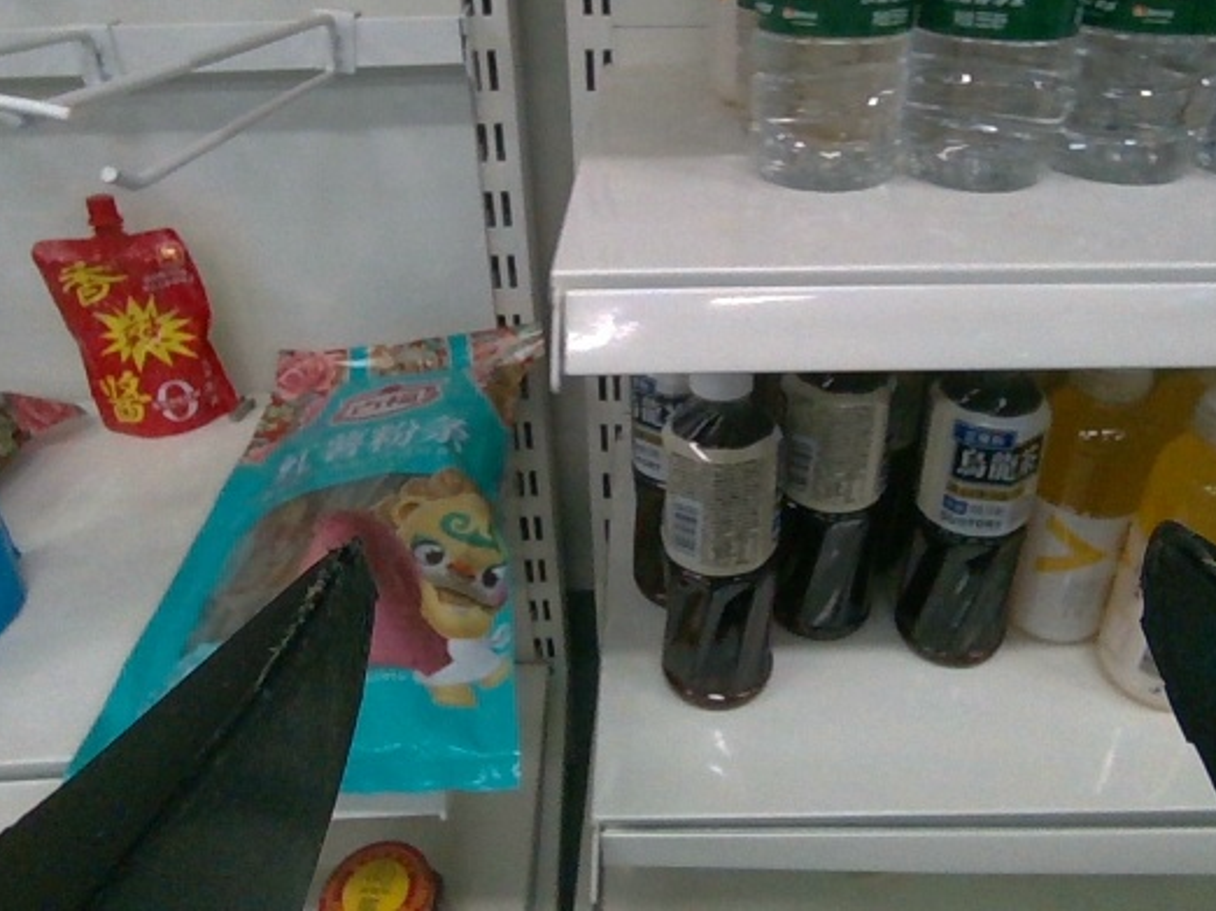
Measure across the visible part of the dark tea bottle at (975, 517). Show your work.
Real size: about 5.4 cm
Edge pixels: (919, 508), (1023, 525)
Size in the image = sqrt((1023 - 919)^2 + (525 - 508)^2) = 105 px
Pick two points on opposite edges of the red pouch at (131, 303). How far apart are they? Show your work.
Real size: about 17.4 cm
Edge pixels: (88, 200), (185, 430)
Size in the image = sqrt((185 - 88)^2 + (430 - 200)^2) = 250 px
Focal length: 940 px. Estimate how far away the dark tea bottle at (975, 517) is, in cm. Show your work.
Depth = focal length * real size / size in the image = 940 * 5.4 / 105 = 48.3 cm
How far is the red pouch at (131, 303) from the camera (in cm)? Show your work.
Depth = focal length * real size / size in the image = 940 * 17.4 / 250 = 65.4 cm
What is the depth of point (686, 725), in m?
0.523
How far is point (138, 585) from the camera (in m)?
0.541
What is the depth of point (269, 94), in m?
0.621
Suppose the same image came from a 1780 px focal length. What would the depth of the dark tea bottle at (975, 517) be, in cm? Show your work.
Depth = focal length * real size / size in the image = 1780 * 5.4 / 105 = 91.5 cm
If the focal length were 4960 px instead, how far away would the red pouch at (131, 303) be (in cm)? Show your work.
Depth = focal length * real size / size in the image = 4960 * 17.4 / 250 = 345.2 cm
